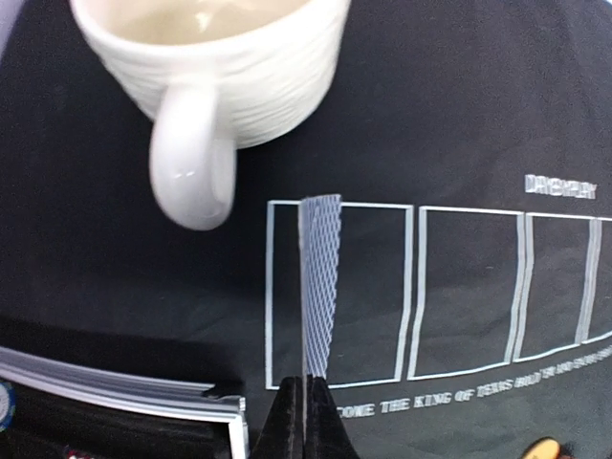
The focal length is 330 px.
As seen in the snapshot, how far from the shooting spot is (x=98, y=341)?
0.145 metres

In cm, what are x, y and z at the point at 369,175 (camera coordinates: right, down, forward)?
(3.3, -2.5, 15.7)

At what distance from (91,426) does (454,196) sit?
0.235m

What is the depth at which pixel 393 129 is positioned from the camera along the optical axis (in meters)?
0.158

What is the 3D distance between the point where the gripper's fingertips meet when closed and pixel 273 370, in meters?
0.065

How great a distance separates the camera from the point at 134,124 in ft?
0.482

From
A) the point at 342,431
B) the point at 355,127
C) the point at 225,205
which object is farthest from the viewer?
the point at 355,127

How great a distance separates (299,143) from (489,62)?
0.133m

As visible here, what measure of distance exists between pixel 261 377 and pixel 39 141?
0.598 feet

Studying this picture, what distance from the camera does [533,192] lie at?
0.166 meters

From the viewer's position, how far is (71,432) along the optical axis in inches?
4.96

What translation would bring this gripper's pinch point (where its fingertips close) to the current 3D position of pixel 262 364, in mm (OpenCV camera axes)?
(-21, 18, 59)

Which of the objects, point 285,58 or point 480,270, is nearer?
point 285,58

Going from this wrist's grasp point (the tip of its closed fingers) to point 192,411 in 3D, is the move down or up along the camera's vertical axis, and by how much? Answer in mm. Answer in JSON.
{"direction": "down", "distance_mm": 28}

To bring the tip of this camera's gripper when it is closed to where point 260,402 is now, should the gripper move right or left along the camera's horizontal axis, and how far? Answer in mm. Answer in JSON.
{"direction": "left", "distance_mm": 23}

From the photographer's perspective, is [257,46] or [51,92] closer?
[257,46]

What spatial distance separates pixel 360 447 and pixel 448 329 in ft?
0.279

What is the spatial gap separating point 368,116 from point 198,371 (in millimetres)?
156

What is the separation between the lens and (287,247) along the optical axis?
0.154m

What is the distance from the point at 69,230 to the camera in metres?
0.144

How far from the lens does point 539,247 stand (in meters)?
0.167

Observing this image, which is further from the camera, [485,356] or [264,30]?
[485,356]

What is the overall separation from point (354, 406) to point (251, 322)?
74mm

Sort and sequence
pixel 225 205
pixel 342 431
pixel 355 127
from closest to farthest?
pixel 342 431, pixel 225 205, pixel 355 127

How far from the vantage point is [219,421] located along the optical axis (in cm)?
11.9

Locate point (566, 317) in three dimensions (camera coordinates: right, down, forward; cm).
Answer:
(18.4, 6.4, 17.0)

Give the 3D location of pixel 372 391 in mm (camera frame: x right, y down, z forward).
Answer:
(37, 89, 157)
